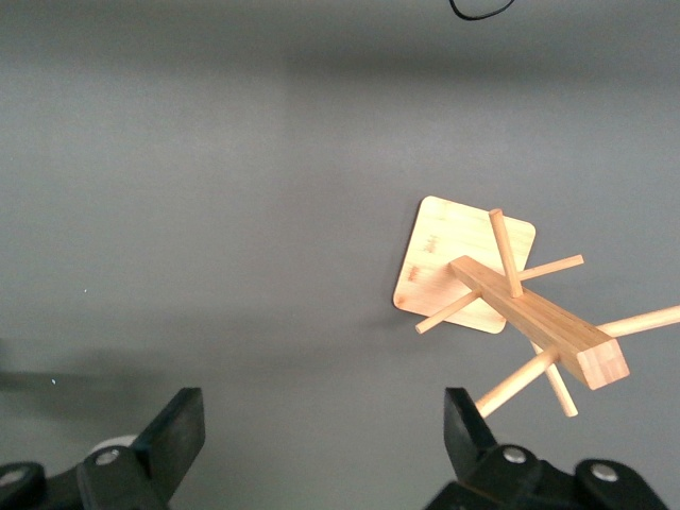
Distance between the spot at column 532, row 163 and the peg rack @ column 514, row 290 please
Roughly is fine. Looks like 28 centimetres.
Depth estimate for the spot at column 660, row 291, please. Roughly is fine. That's 58 centimetres.
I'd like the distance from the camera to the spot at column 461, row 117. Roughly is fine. I'd estimate 55 centimetres.
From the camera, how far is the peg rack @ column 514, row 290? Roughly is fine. It's 35 centimetres away.
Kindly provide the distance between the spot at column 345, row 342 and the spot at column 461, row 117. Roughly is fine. ~35 centimetres
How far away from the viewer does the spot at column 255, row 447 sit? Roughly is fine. I'd say 62 centimetres.
